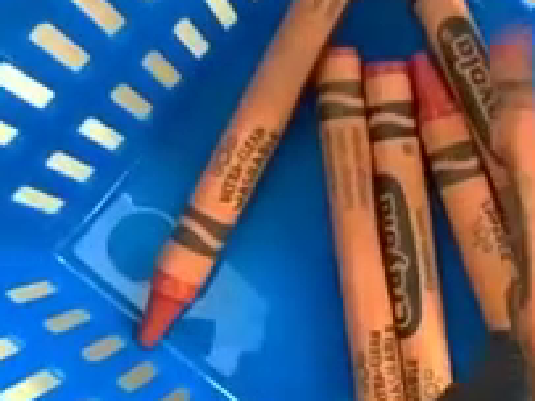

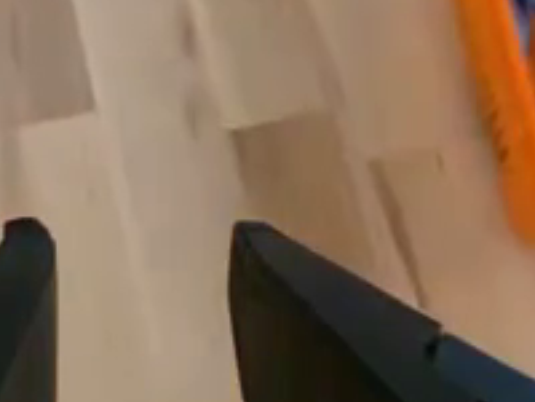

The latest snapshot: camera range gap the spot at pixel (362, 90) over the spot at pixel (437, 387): 25.5 cm
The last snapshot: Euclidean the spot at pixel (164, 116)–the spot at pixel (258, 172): 3.9 cm
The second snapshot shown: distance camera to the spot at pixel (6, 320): 7.4 cm
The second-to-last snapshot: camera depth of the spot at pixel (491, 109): 14.9 cm
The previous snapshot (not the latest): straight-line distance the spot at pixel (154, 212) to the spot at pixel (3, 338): 3.9 cm
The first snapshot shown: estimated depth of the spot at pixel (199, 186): 15.4 cm
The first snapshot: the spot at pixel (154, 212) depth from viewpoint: 16.1 cm
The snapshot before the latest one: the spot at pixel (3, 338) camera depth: 12.9 cm
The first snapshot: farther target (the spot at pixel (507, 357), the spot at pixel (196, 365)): The spot at pixel (196, 365)
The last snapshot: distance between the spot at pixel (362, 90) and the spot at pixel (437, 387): 26.2 cm
